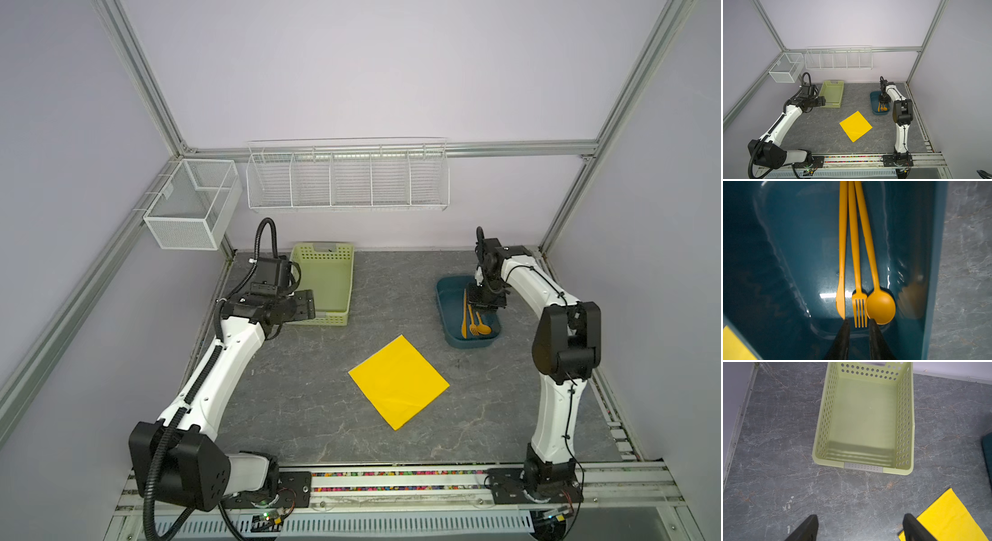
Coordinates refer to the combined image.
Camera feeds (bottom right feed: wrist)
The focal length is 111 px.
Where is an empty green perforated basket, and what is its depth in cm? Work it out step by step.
Location: (906, 430)
Edge pixels: (818, 415), (914, 418)
Apparent size = sqrt((914 - 818)^2 + (418 - 415)^2) = 96 px
True size ≈ 21.3 cm
Depth = focal length * true size / apparent size = 111 * 21.3 / 96 = 24.6 cm
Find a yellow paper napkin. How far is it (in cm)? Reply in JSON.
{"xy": [951, 523], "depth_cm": 29.9}
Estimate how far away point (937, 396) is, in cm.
37.6
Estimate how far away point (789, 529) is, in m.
0.266
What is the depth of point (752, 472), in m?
0.283
